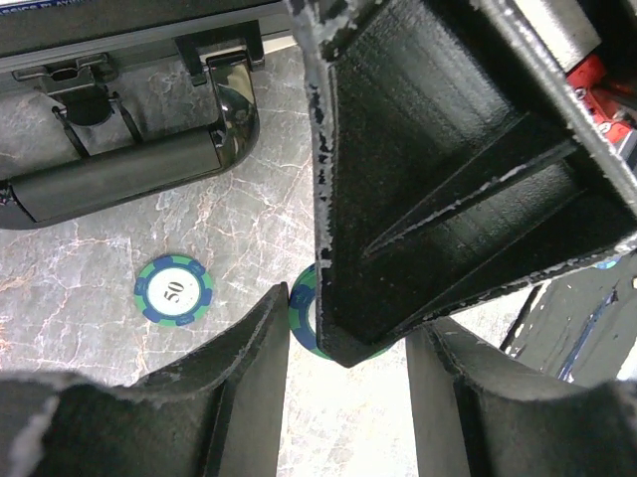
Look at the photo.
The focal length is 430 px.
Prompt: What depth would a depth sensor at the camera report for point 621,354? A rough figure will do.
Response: About 333mm from the camera.

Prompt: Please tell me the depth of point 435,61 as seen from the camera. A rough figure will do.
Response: 71mm.

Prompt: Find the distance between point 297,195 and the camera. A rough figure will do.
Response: Approximately 254mm.

